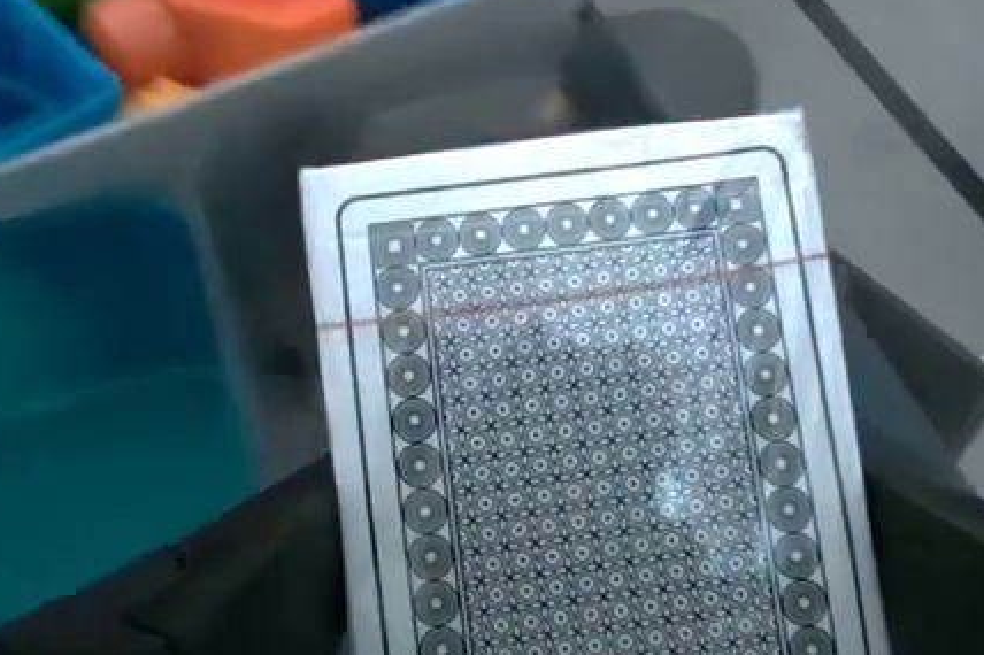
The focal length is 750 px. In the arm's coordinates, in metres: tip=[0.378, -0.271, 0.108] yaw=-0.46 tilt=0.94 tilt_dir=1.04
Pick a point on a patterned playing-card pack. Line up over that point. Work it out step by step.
Patterned playing-card pack: at (601, 451)
Spot straight below the gripper: (592, 476)
Offset right in the image ≈ -0.002 m
Offset up in the image ≈ -0.004 m
Image right, in the arm's axes = (cos(yaw), sin(yaw)) = (cos(-0.46), sin(-0.46)) = (0.896, -0.444)
Image up, in the arm's axes = (-sin(yaw), cos(yaw)) = (0.444, 0.896)
Move = offset right × image right + offset up × image up = -0.002 × (0.896, -0.444) + (-0.004) × (0.444, 0.896) = (-0.004, -0.003) m
New position = tip + move = (0.378, -0.271) + (-0.004, -0.003) = (0.374, -0.274) m
Distance to move = √((-0.004)² + (-0.003)²) = 0.005 m
Lined up before the move (within 0.02 m)? 0.005 < 0.02, so yes
